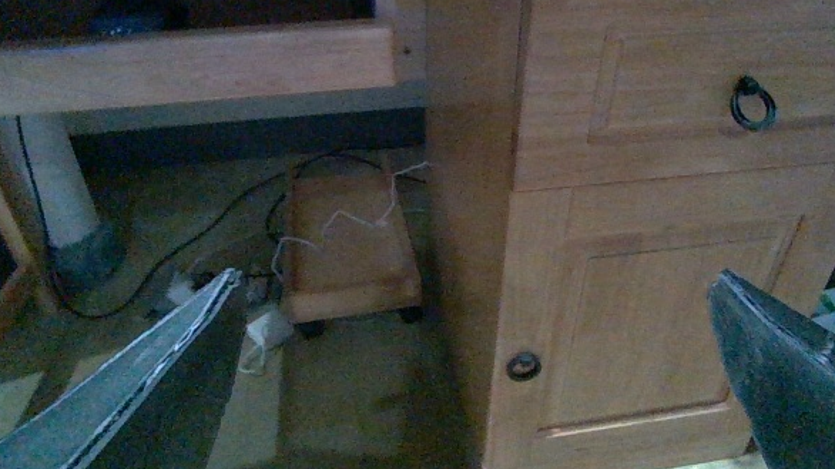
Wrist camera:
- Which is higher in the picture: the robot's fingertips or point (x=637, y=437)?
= The robot's fingertips
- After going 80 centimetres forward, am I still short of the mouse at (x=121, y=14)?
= No
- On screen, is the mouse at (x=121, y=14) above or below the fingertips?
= Above
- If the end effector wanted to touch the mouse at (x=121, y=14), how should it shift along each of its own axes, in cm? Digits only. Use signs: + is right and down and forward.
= (-21.9, 3.5, 31.1)
